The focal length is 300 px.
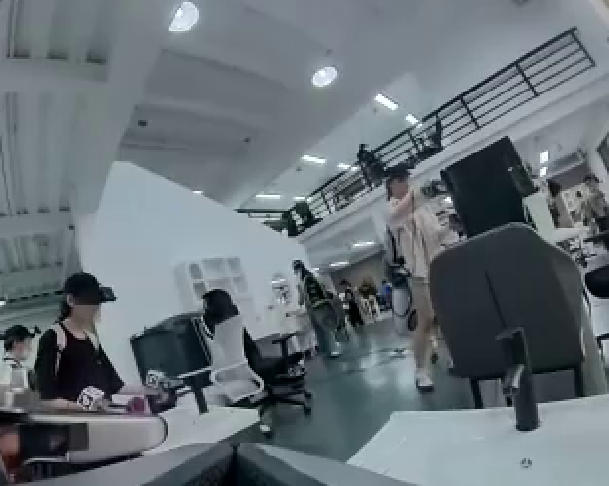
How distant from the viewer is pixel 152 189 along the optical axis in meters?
3.858

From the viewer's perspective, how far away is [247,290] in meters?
4.383

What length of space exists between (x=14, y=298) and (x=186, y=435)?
485.6cm

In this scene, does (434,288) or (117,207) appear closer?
(434,288)

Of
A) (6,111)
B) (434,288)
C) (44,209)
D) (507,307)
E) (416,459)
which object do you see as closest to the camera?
(416,459)

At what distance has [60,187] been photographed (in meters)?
2.339

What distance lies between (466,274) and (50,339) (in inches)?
57.77

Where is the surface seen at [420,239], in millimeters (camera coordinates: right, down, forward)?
(774, -38, 2013)

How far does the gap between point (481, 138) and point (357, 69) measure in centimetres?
283.4

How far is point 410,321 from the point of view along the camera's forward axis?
215.6 cm

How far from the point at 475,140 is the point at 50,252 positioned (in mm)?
7173

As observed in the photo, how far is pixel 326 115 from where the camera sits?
276.86 inches

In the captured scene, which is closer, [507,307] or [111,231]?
[507,307]

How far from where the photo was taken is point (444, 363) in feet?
7.807

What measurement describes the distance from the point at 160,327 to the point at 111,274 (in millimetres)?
1064

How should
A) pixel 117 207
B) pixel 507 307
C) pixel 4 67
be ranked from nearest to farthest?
1. pixel 507 307
2. pixel 4 67
3. pixel 117 207

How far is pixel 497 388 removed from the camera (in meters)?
1.568

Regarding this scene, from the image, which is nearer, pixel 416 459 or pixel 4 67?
pixel 416 459

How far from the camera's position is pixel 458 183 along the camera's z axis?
1469 millimetres

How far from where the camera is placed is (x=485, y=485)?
0.333 m

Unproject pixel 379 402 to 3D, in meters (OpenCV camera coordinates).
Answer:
(0.592, 1.139, 2.012)

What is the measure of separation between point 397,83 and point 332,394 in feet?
21.149

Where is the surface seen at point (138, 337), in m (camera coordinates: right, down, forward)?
(-1.473, 0.827, 2.298)
